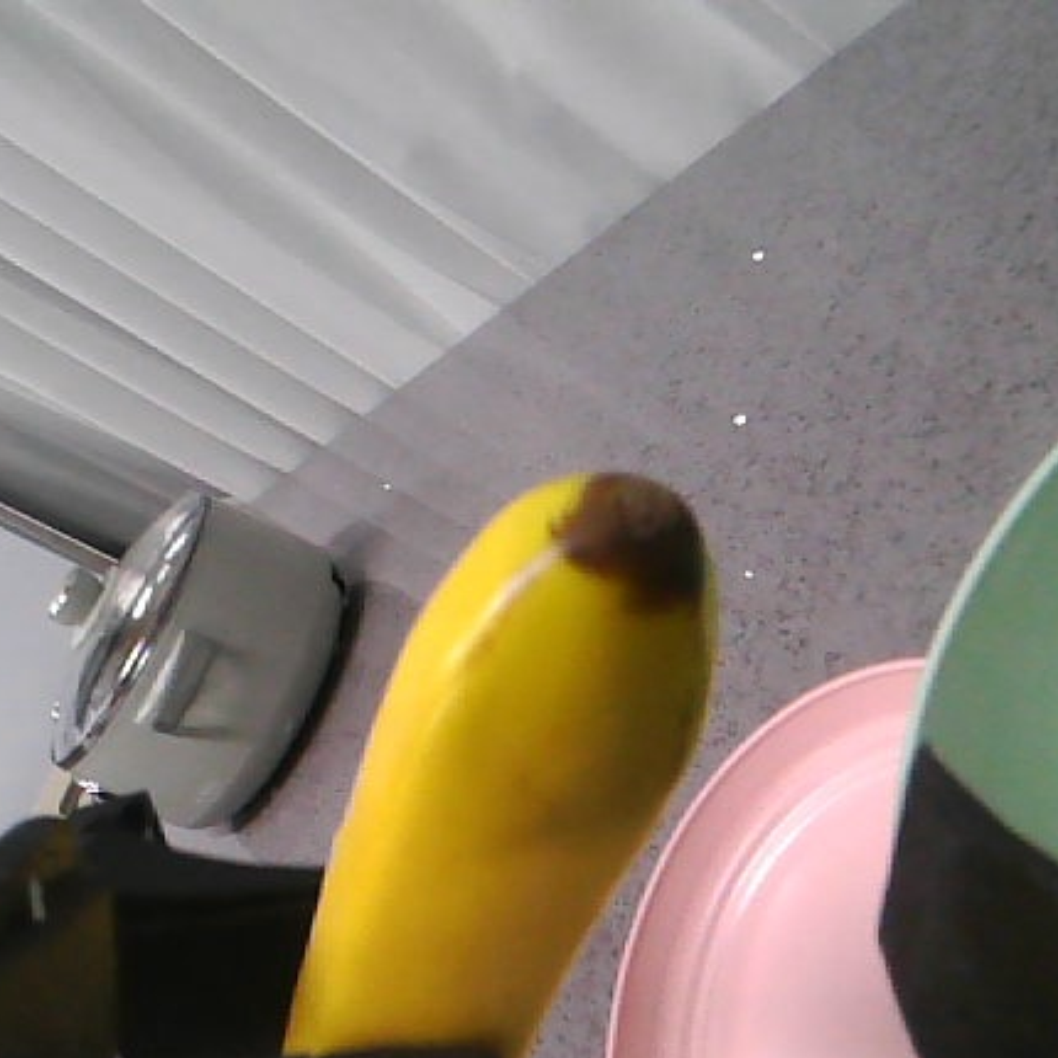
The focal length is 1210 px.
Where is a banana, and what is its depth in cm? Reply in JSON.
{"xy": [547, 695], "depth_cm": 11.4}
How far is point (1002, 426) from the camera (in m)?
0.424
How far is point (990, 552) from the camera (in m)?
0.261
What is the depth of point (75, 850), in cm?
11.1
